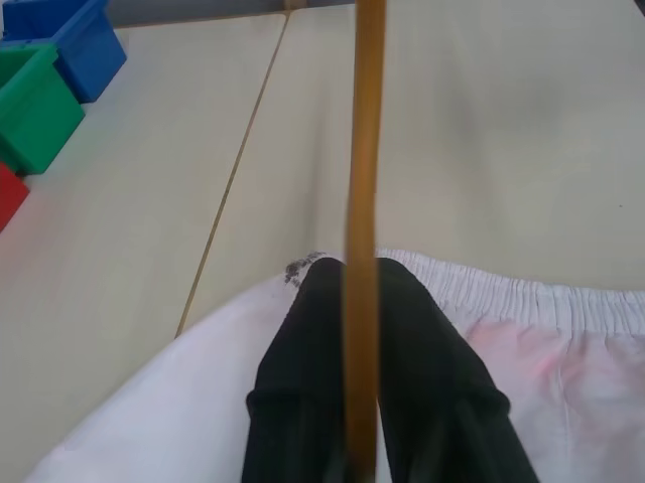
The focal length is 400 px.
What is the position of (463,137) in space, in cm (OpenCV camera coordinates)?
(12.1, -9.1, 33.9)

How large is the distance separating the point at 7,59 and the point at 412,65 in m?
0.426

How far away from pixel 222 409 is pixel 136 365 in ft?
0.248

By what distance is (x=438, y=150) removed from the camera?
13.15 inches

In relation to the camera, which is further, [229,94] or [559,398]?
[229,94]

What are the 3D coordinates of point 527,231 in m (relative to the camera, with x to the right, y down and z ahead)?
(0.142, -0.007, 0.272)

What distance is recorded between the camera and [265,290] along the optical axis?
0.259m

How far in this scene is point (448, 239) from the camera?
0.278m

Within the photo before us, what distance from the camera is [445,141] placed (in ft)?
1.112

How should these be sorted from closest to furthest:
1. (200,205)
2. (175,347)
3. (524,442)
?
(524,442) → (175,347) → (200,205)

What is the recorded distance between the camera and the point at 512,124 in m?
0.339

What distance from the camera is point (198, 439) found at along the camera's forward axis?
0.719ft

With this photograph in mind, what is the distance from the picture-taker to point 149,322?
0.280 m

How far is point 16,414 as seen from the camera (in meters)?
0.256

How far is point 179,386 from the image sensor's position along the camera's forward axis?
23.3 cm

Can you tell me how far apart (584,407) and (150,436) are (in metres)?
0.228

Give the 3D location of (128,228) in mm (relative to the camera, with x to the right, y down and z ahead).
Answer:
(-166, -12, 339)

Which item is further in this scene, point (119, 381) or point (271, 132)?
point (271, 132)

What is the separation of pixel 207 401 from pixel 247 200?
16.7 centimetres

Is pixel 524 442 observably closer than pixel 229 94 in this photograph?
Yes

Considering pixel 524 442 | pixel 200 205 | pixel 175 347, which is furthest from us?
pixel 200 205

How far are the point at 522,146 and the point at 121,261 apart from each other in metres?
0.340

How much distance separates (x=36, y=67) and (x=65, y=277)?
226mm
